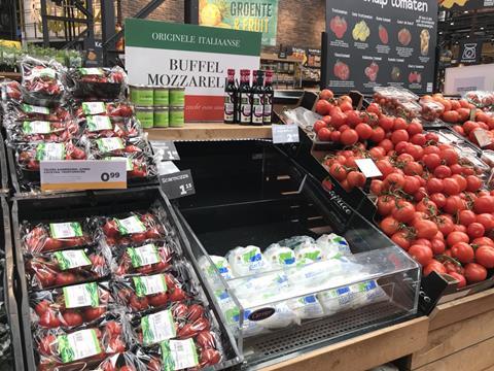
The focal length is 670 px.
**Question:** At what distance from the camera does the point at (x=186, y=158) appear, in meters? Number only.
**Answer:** 2.438

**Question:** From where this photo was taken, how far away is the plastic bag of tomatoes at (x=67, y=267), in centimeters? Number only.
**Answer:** 170.3

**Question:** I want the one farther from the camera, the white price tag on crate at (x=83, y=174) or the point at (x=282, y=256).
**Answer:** point at (x=282, y=256)

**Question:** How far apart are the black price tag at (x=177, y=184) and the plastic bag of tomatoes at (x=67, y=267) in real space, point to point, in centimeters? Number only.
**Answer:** 42.4

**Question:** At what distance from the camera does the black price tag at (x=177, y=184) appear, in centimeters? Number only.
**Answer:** 197.0

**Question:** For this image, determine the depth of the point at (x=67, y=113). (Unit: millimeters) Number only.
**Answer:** 2021

